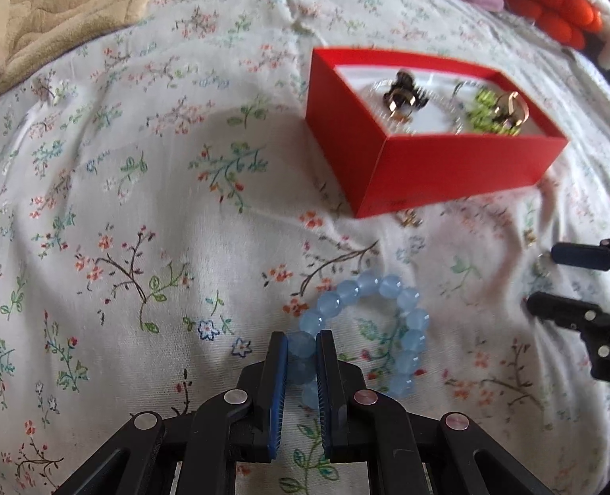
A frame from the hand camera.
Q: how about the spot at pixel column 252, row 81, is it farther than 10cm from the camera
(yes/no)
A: yes
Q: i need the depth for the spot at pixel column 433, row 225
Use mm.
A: 158
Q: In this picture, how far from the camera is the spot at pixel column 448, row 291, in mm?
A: 140
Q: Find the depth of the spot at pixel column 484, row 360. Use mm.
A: 120
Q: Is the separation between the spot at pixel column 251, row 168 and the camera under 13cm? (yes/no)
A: no
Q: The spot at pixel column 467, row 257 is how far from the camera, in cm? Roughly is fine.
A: 15
